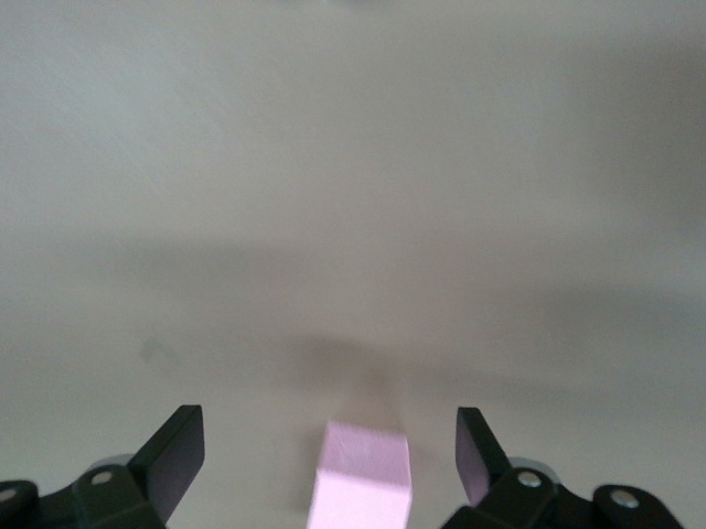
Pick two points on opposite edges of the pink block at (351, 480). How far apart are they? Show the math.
Real span ≈ 5.9 cm
Endpoints: (316, 474), (411, 491)
Span in pixels = sqrt((411 - 316)^2 + (491 - 474)^2) = 97 px
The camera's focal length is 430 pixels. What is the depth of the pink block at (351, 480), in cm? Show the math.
Depth = focal length * real span / span in pixels = 430 * 5.9 / 97 = 26.2 cm
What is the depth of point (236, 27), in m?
0.270
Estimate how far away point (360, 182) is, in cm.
28.3
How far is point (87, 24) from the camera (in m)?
0.276
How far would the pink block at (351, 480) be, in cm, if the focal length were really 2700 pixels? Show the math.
Depth = focal length * real span / span in pixels = 2700 * 5.9 / 97 = 164.2 cm
